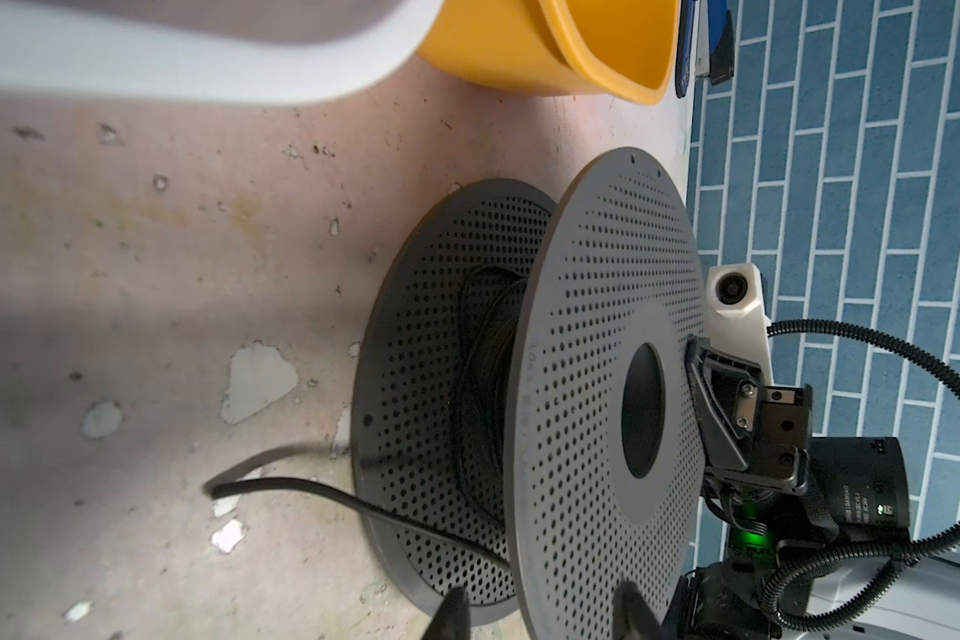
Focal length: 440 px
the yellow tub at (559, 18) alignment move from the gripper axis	right by 1 cm; up by 11 cm
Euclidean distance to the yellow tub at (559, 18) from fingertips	13 cm
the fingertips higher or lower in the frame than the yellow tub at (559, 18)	lower
